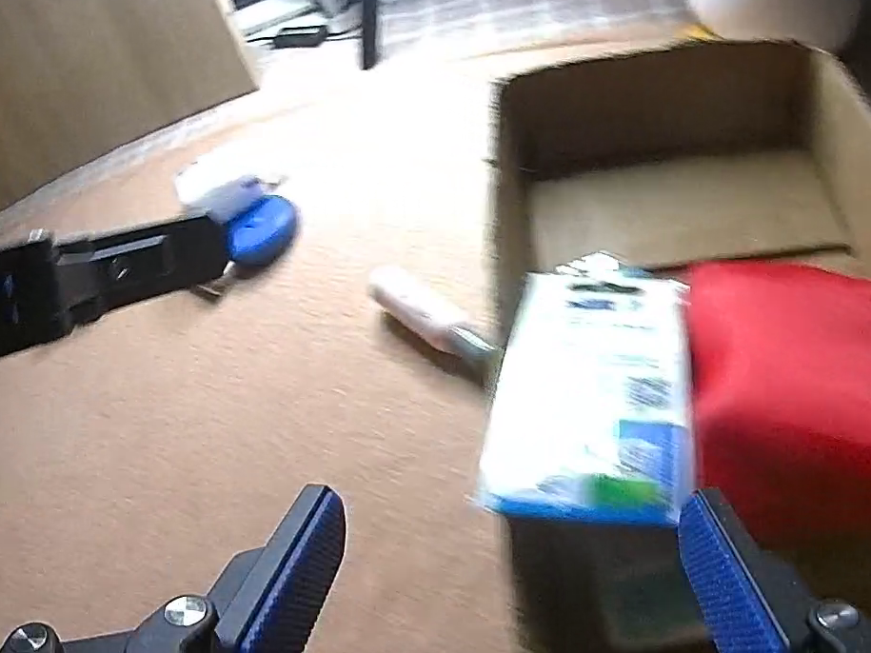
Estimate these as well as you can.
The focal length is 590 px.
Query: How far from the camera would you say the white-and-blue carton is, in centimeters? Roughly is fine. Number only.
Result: 17
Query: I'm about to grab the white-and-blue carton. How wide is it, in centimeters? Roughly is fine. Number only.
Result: 6
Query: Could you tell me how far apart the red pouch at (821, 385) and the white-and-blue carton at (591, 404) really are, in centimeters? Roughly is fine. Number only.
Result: 7
